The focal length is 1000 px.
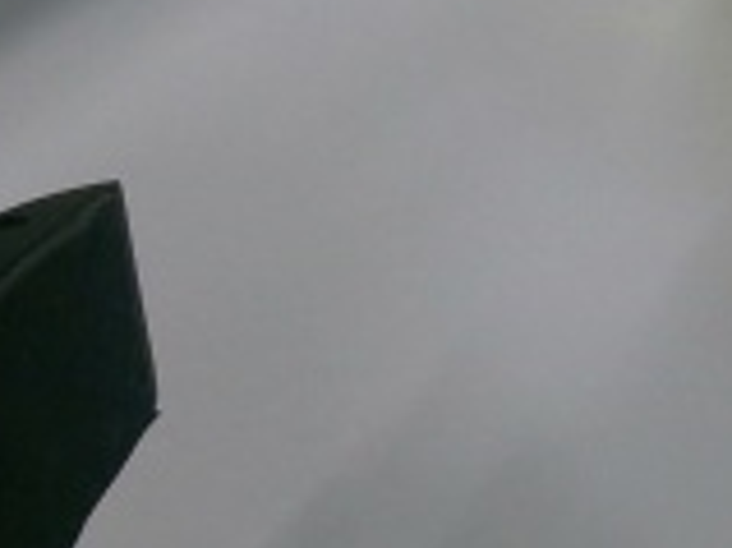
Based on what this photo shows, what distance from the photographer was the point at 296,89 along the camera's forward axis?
17.5cm

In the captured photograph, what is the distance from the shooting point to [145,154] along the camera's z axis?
17.1 cm

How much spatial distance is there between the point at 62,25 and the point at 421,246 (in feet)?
0.258

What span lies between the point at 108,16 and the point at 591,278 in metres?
0.099

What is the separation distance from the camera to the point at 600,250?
154 mm

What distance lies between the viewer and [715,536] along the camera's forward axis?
5.16 inches

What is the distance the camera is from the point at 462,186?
0.533 ft

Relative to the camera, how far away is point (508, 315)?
0.493 ft

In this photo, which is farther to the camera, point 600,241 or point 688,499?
point 600,241

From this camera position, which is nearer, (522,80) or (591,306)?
(591,306)

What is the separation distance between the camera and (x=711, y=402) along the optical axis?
140 millimetres

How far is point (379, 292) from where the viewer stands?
0.154 metres

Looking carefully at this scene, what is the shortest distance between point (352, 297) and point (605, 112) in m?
0.054

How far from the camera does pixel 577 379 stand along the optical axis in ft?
0.473

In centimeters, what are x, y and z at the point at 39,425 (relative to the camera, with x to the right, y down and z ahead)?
(-2.5, 1.2, 8.4)

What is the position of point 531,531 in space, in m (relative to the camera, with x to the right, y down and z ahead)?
(0.023, 0.035, 0.134)

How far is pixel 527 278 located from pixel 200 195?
0.054 metres

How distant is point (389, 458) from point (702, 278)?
0.182 feet

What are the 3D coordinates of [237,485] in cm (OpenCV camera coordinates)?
(-1.7, 2.9, 14.2)

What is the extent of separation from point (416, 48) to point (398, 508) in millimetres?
82
